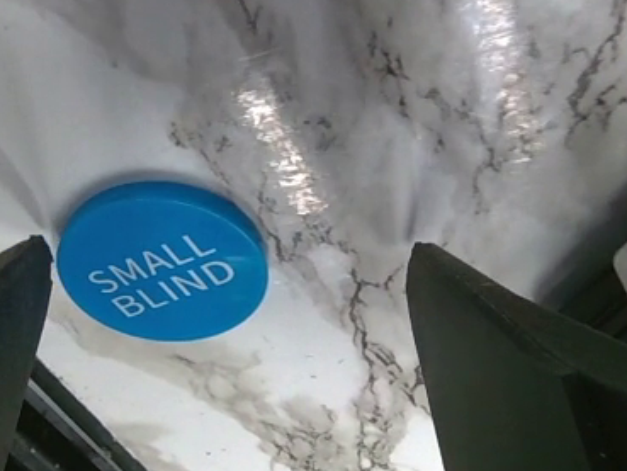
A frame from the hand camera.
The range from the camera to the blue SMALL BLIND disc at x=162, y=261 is 6.1 in.
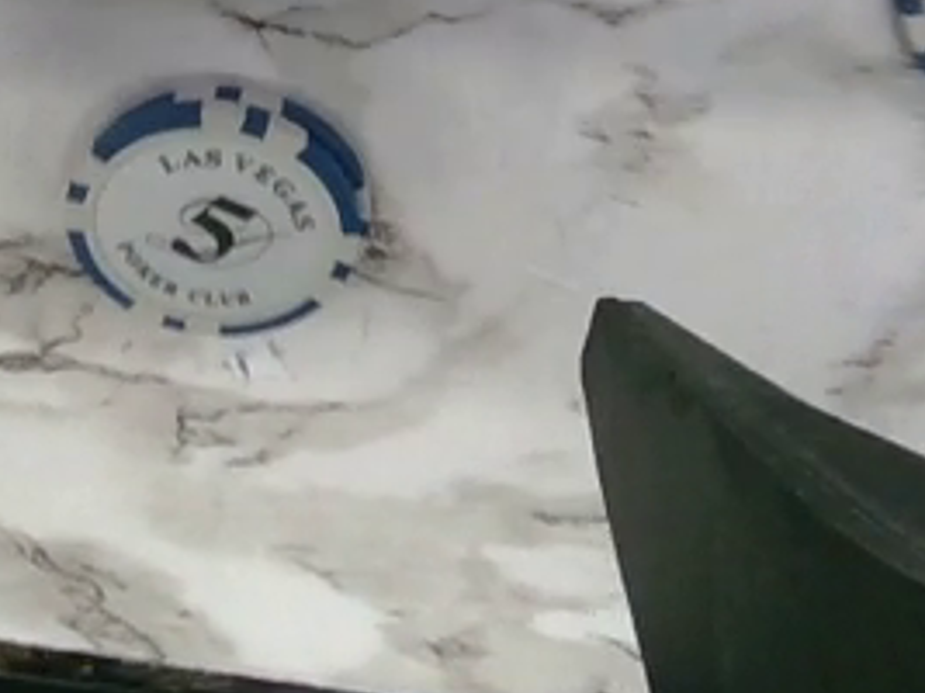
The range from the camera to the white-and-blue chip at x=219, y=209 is 7.4 in.
